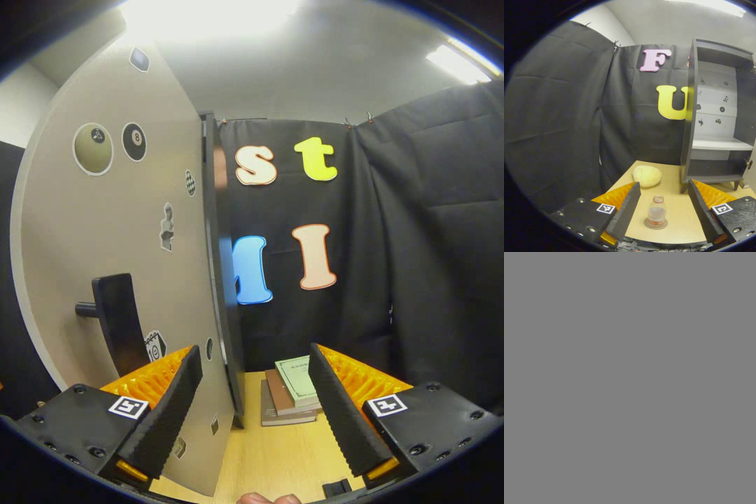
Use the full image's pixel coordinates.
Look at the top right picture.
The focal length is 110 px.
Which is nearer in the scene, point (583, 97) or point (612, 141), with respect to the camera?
point (583, 97)

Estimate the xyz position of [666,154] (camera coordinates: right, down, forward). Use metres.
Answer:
(0.297, 0.274, 0.882)

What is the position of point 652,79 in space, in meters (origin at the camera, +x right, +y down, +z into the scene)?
(0.171, -0.471, 0.901)

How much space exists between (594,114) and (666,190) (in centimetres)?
87.6

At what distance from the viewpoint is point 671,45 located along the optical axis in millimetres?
846

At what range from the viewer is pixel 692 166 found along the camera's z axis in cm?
56.2

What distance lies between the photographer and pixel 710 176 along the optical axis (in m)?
0.417

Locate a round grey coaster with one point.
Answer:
[663, 226]

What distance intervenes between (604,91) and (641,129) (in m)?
0.540

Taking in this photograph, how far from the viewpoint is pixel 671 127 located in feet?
2.787

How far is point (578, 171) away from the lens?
801 mm

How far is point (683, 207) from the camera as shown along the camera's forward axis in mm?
366

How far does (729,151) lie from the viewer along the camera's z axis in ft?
1.795

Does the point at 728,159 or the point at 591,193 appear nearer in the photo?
the point at 728,159

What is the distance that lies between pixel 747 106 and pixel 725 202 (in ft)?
2.346

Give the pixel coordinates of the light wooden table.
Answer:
[682,216]

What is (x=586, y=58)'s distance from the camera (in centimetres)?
76.1

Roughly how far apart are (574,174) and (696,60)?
1161 mm

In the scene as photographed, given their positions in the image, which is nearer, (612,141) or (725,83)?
(725,83)
